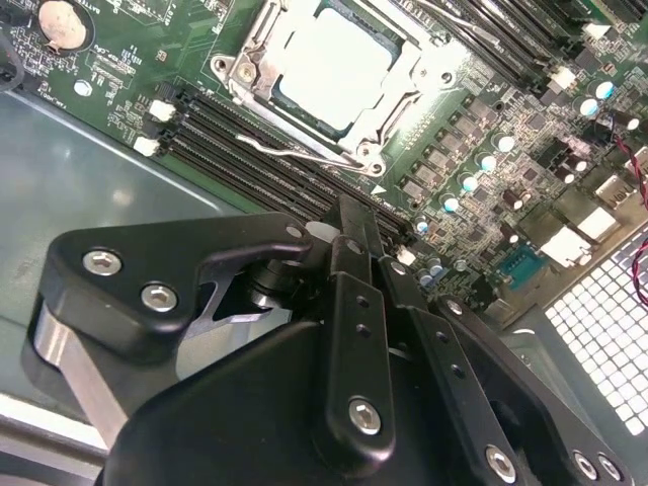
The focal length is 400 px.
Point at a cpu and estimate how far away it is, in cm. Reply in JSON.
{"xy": [334, 61], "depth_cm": 18.5}
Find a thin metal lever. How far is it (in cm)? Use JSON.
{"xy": [299, 154], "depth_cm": 21.4}
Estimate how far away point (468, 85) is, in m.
0.198
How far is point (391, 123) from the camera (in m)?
0.203
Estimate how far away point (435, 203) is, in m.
0.231
